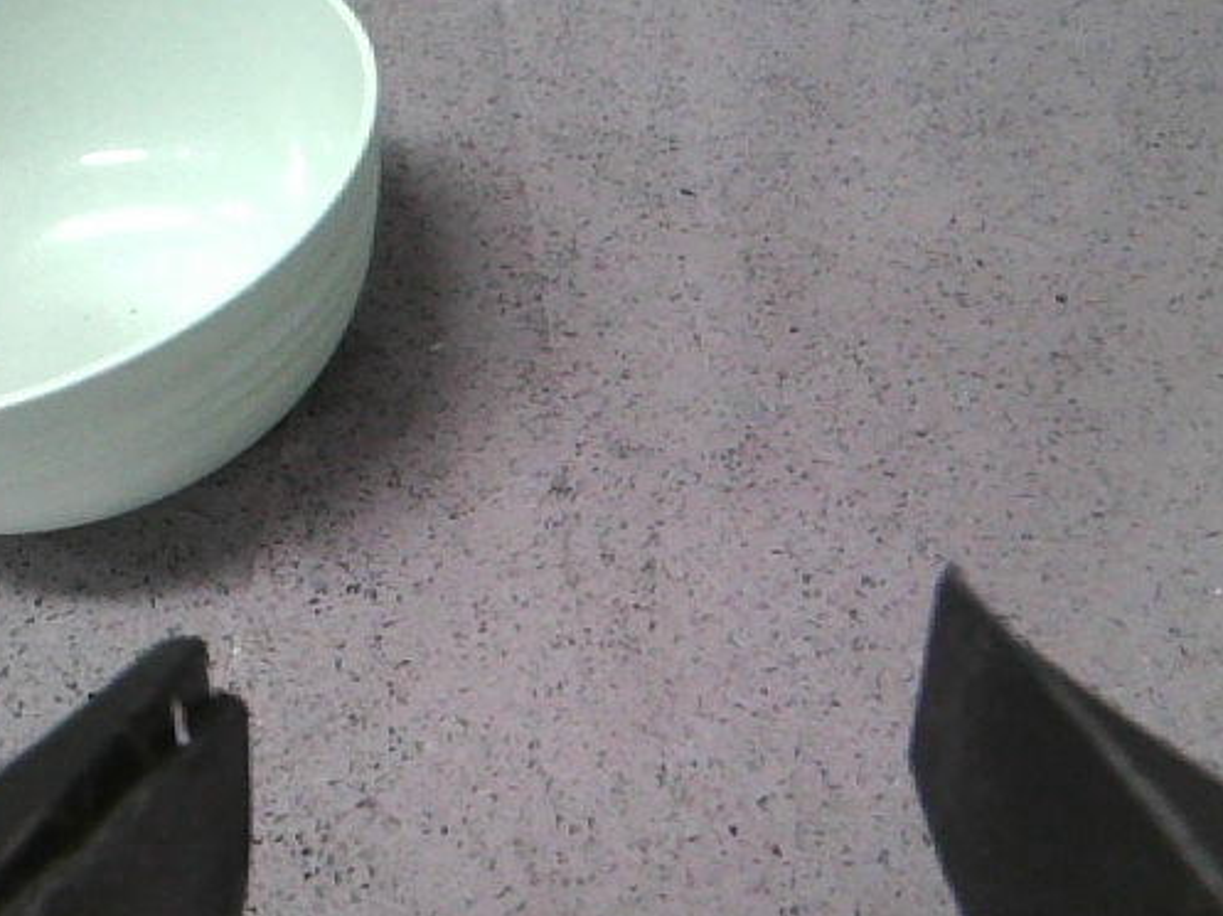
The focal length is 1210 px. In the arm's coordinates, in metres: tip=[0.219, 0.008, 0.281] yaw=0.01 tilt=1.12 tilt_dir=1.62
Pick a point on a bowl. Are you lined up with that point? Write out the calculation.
Bowl: pixel (72, 163)
Where the gripper would land if lowered straight down: below the image
Gap right in the image ~ -0.172 m
Gap up in the image ~ 0.272 m
Image right, in the arm's axes = (cos(yaw), sin(yaw)) = (cos(0.01), sin(0.01)) = (1.000, 0.010)
Image up, in the arm's axes = (-sin(yaw), cos(yaw)) = (-0.010, 1.000)
Move = gap right * image right + gap up * image up = -0.172 * (1.000, 0.010) + 0.272 * (-0.010, 1.000) = (-0.175, 0.270) m
Target = tip + move = (0.219, 0.008) + (-0.175, 0.270) = (0.044, 0.278) m
Distance to move = sqrt((-0.175)**2 + 0.270**2) = 0.322 m
Lined up (within 0.02 m)? 0.322 >= 0.02, so no
